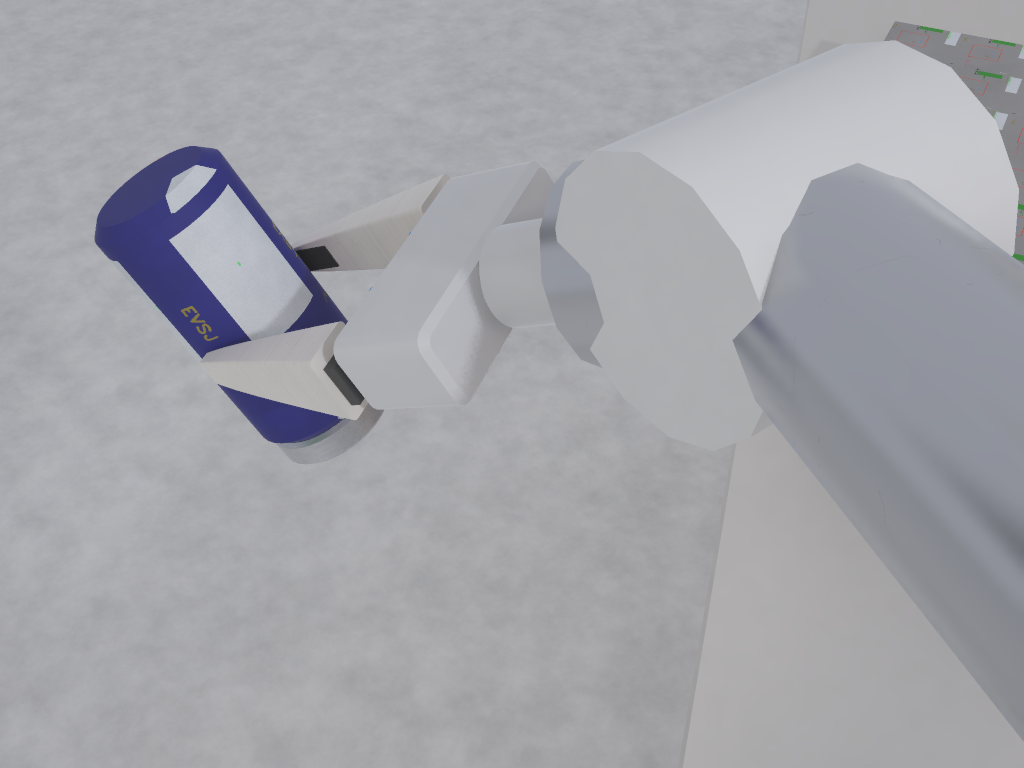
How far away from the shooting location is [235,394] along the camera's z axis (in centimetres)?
56.3

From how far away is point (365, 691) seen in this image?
5.283 ft

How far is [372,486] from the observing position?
1.88 metres

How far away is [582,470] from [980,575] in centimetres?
164.7

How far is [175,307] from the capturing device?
52.9cm

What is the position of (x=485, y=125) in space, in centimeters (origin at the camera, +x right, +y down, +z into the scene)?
(-5.7, -55.8, 265.0)

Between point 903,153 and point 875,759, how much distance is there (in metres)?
0.28

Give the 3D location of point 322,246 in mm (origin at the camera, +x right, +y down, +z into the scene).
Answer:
(-87, -63, 566)

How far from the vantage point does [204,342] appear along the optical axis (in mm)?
541

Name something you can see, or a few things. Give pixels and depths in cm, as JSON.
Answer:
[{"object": "jar", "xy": [223, 282], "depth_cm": 52.4}]

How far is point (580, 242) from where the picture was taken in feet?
1.31

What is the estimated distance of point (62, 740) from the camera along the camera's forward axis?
5.143 feet

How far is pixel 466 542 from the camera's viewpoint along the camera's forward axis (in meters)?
1.79

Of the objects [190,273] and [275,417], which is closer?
[190,273]

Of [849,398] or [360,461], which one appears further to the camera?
[360,461]

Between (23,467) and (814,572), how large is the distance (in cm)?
161.1

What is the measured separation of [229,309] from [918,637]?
34.8 centimetres

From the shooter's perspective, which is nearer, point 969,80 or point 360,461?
point 969,80
